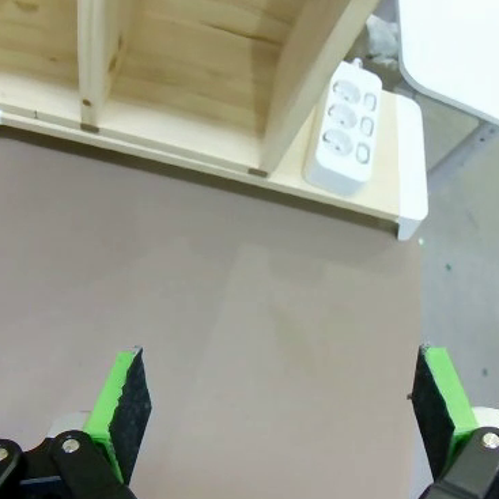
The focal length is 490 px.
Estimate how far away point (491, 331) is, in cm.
172.9
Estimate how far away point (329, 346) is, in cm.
54.3
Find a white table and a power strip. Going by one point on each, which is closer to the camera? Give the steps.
White table: pixel (486, 18), depth ≈ 98.9 cm
Power strip: pixel (346, 142), depth ≈ 55.5 cm
Comparison: 55.5 < 98.9
Closer: power strip
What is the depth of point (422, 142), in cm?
65.4
